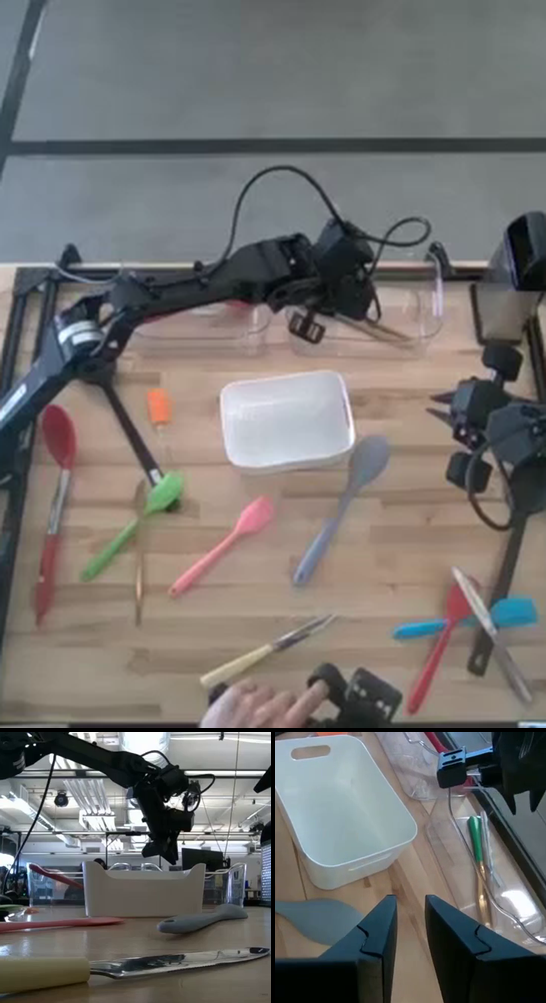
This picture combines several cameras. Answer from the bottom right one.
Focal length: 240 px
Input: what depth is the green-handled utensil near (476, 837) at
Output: 43.9 centimeters, roughly.
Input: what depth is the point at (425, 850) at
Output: 39.8 centimeters, roughly.
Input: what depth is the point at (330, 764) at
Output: 36.8 centimeters, roughly.
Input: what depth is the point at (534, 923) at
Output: 39.9 centimeters, roughly.
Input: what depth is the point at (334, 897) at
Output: 31.0 centimeters, roughly.
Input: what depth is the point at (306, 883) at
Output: 30.6 centimeters, roughly.
